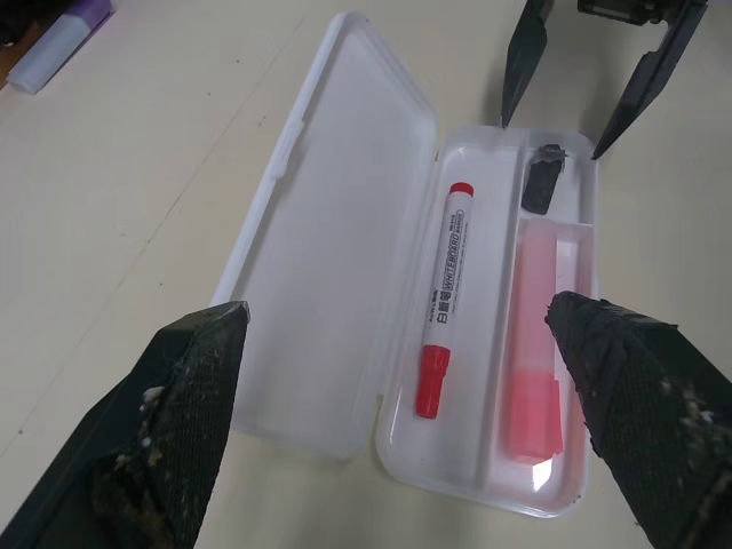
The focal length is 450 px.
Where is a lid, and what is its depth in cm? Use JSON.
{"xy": [321, 263], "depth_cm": 18.4}
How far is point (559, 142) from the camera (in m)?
0.257
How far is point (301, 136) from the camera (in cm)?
17.7
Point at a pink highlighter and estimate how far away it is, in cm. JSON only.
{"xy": [534, 418], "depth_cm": 18.5}
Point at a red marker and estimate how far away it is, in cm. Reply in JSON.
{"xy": [453, 233], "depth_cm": 23.2}
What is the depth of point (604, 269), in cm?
22.3
